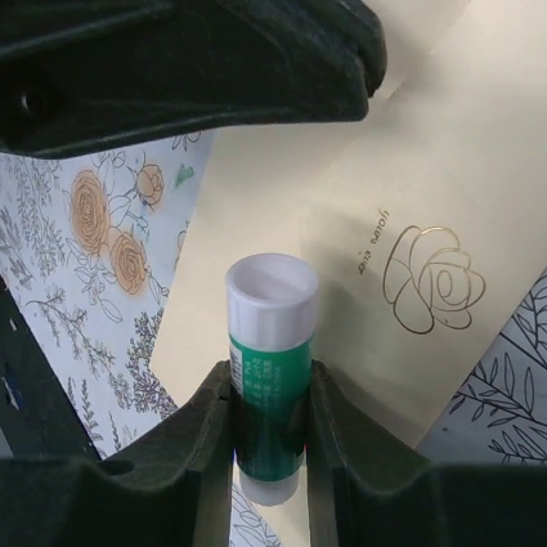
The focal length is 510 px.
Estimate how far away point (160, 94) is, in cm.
10.1
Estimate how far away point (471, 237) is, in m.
0.115
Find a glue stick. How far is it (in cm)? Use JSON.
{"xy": [270, 287], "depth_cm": 10.3}
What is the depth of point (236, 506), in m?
0.194
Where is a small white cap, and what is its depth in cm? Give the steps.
Location: (265, 493)
Edges: (242, 489), (296, 488)
Apparent span = √((296 − 242)² + (489 − 488)²) = 54 px
True span ≈ 1.5 cm
Depth = focal length × true span ÷ apparent span = 510 × 1.5 ÷ 54 = 14.2 cm
